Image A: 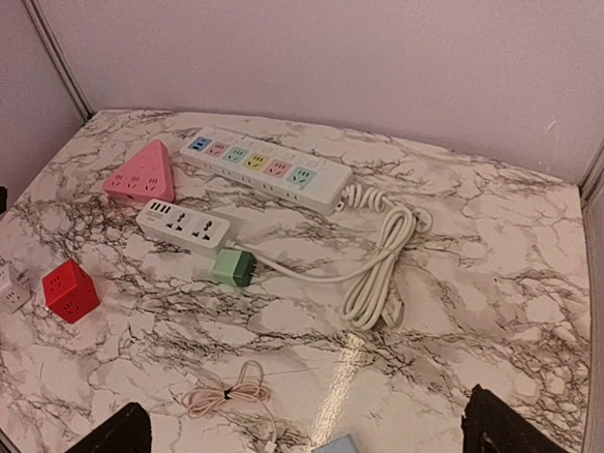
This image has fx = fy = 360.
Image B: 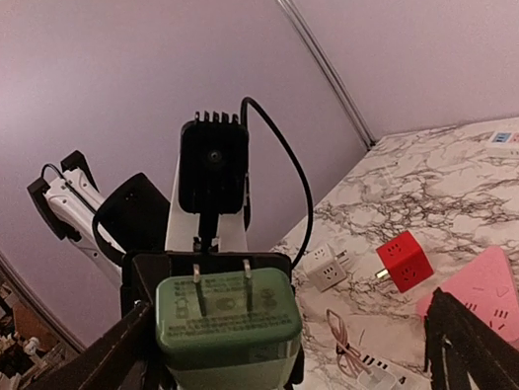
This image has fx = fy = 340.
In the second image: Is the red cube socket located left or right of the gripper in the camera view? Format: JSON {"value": "right"}
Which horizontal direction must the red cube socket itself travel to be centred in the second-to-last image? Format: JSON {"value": "right"}
